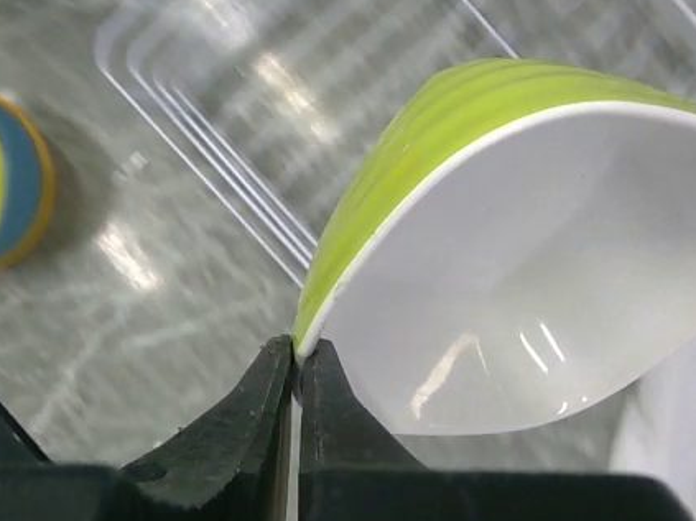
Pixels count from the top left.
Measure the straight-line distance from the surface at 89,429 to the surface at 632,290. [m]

about 0.432 metres

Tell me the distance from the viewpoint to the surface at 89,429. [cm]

about 48.8 centimetres

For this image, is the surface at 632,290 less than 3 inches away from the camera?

no

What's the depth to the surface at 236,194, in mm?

about 483 millimetres

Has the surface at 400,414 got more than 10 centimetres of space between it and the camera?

yes

